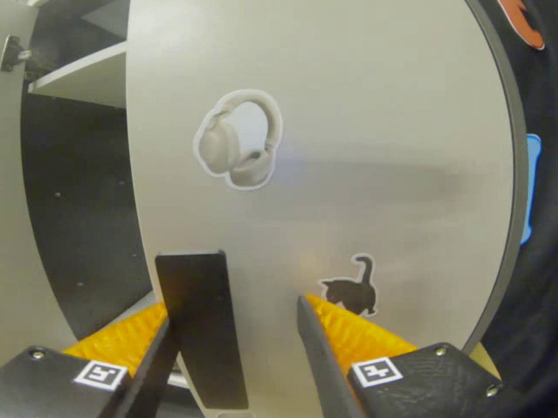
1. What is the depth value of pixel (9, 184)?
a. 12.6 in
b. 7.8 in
b
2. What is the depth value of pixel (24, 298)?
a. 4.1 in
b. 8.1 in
b
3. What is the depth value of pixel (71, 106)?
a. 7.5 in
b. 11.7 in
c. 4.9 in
b
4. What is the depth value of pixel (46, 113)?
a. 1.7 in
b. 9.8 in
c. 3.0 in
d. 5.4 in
b
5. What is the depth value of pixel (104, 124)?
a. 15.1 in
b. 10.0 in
a
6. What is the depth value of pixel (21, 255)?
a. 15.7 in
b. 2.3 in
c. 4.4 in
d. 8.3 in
d
